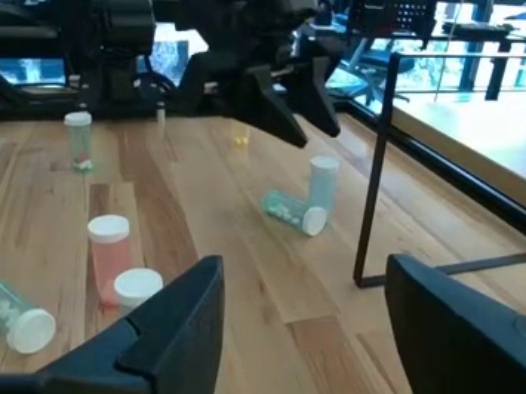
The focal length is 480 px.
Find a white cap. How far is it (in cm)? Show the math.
Location: (107, 228)
Edges: (88, 229), (129, 229)
Span in pixels = 129 - 88 = 41 px
Physical span ≈ 2.7 cm
Depth = focal length · physical span / span in pixels = 480 · 2.7 / 41 = 31.6 cm
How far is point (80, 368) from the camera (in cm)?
5.9
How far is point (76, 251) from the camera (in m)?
0.393
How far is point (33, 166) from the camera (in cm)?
53.0
